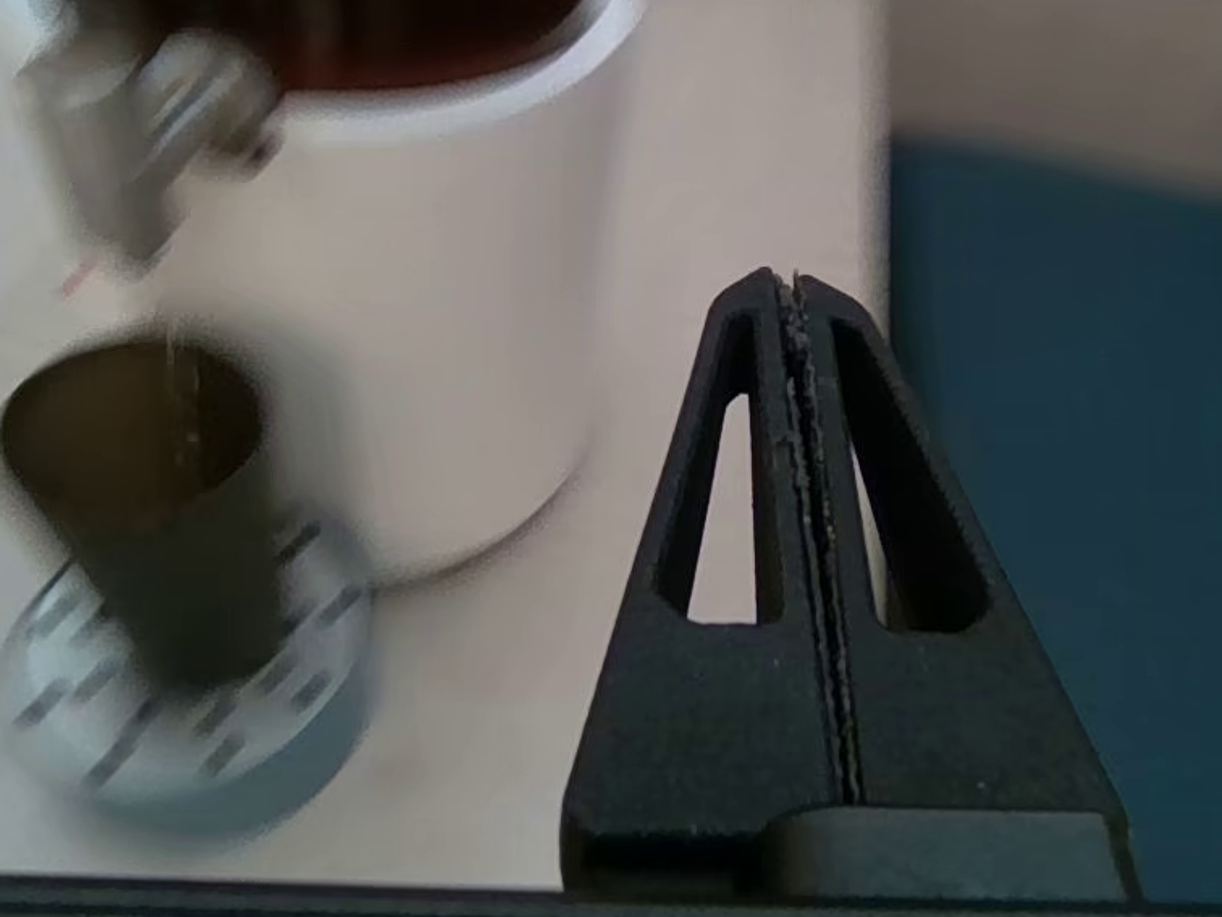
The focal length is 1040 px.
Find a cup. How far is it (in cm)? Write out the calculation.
Location: (134, 426)
Opposite edges: (78, 352), (279, 643)
Size in the image = √((279 - 78)² + (643 - 352)²) = 354 px
True size ≈ 11.9 cm
Distance from the camera = focal length × true size / size in the image = 1040 × 11.9 / 354 = 35.0 cm
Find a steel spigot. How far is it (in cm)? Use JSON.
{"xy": [134, 110], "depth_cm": 24.3}
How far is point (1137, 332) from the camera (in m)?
1.13
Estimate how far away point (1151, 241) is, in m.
1.26
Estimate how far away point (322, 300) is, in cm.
33.8
